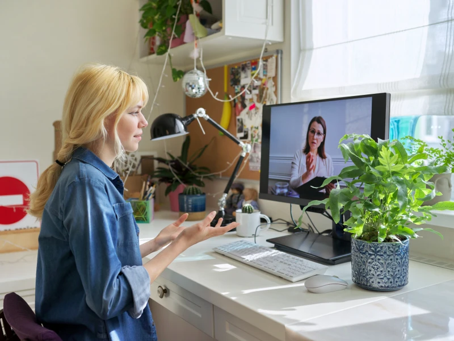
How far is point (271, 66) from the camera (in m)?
1.89
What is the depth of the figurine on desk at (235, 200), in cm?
202.7
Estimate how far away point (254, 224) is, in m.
1.60
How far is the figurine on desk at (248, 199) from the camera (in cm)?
198.0
